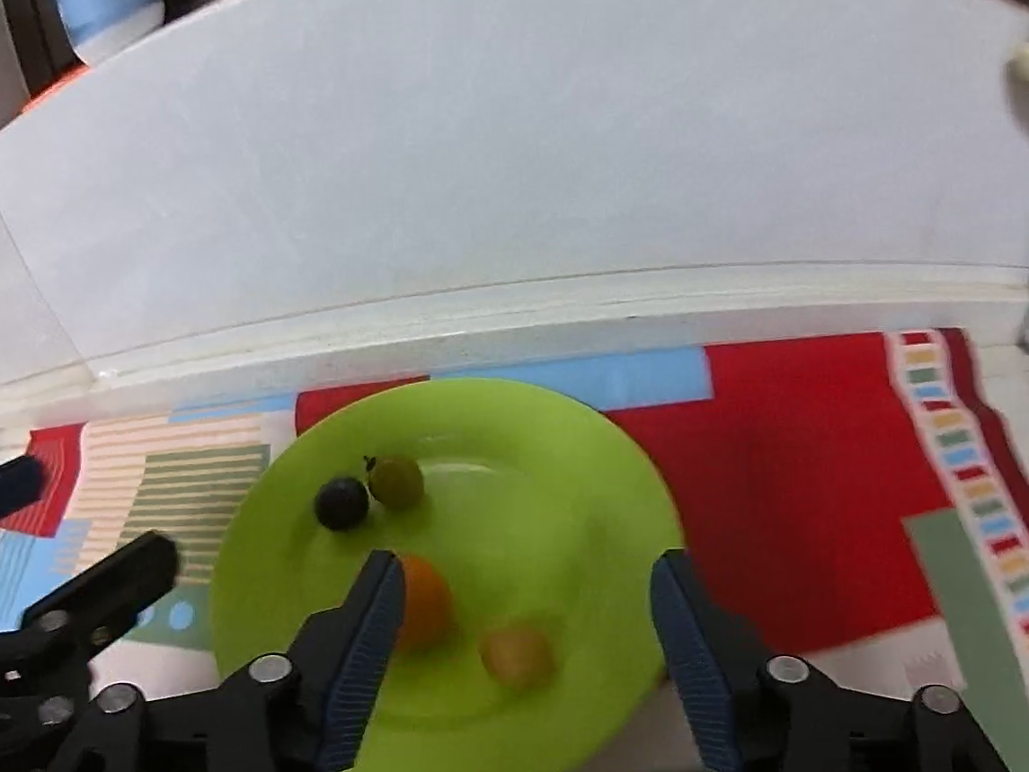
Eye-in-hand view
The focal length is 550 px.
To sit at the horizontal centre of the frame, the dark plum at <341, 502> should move right.
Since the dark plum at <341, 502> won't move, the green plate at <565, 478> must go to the left in the image to meet it.
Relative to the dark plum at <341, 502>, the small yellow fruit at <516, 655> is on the right in the image.
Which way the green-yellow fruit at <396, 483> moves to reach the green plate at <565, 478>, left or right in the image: right.
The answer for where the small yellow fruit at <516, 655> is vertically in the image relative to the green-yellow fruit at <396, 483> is down.
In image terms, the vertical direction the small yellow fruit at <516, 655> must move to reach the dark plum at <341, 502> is up.
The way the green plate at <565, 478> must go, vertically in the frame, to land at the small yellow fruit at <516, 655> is down.
